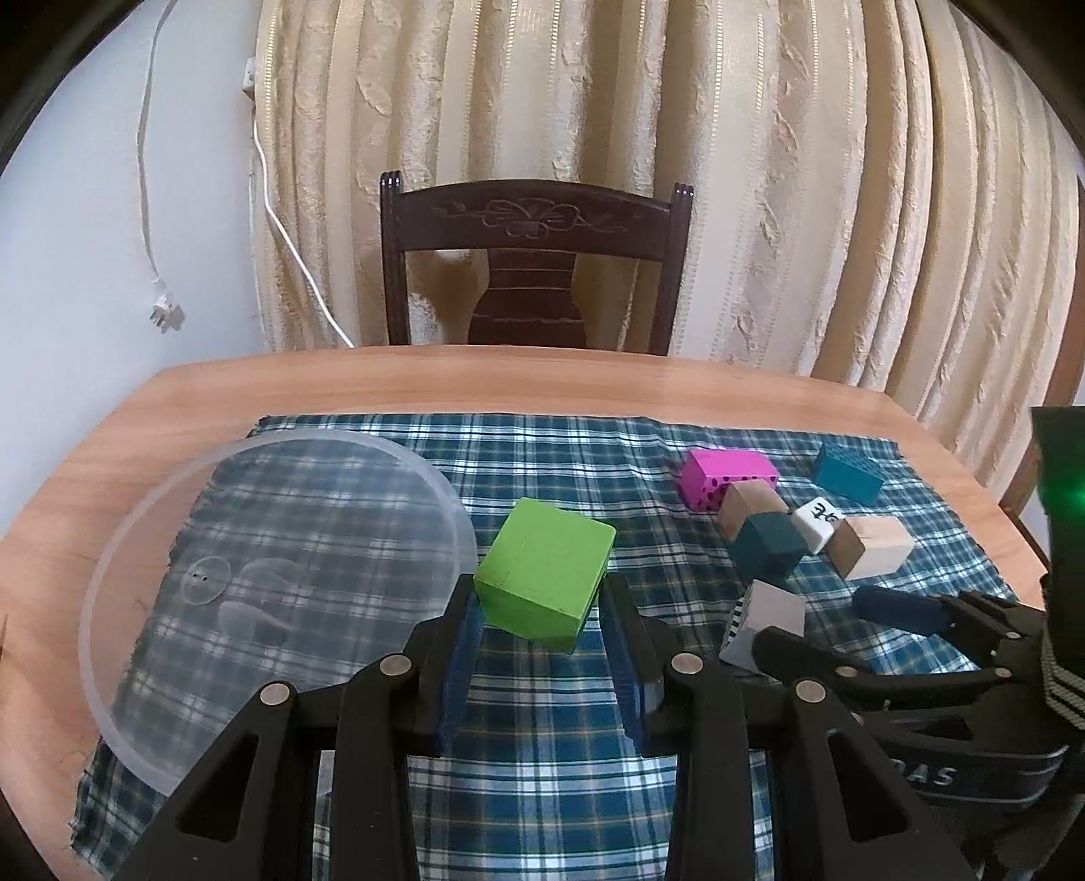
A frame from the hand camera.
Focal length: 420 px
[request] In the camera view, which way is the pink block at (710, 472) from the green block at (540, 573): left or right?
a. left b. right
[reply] b
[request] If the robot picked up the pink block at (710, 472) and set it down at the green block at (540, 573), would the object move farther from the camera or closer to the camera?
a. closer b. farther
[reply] a
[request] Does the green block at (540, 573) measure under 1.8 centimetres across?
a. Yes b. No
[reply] b
